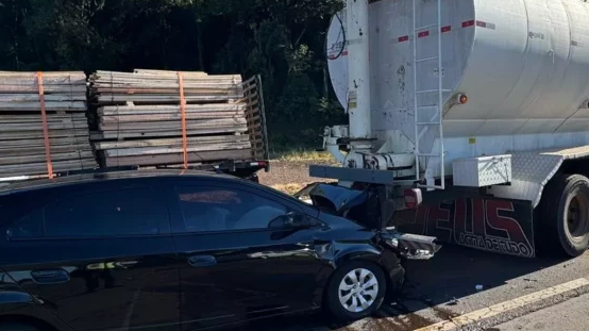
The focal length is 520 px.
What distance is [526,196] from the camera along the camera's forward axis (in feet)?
18.8

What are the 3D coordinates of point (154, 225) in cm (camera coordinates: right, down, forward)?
(-95, 42, 399)

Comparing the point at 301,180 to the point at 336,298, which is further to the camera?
the point at 301,180

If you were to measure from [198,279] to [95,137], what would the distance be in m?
5.40

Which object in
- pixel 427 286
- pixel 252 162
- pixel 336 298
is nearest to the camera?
pixel 336 298

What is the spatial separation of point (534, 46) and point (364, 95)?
211 centimetres

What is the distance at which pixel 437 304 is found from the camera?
4.79 m

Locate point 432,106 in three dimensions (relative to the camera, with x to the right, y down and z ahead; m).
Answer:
(1.56, -0.66, 5.69)

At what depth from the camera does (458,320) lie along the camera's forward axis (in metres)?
4.34

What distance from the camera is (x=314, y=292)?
14.4 feet

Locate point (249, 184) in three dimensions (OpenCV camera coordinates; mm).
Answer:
(-330, 151, 4377)

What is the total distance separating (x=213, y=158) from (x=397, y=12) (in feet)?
14.0

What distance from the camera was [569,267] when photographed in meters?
5.58

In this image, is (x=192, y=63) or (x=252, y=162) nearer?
(x=252, y=162)

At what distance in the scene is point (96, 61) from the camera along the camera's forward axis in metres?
32.4

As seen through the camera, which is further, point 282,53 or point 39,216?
point 282,53

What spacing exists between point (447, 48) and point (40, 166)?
6.24 meters

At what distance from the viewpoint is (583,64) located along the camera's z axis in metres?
6.27

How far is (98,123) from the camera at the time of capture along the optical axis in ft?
29.4

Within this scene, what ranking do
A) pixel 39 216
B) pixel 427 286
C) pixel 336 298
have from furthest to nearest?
pixel 427 286 > pixel 336 298 > pixel 39 216

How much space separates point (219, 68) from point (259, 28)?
4238mm

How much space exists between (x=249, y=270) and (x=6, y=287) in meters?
1.47

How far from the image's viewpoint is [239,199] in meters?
4.28
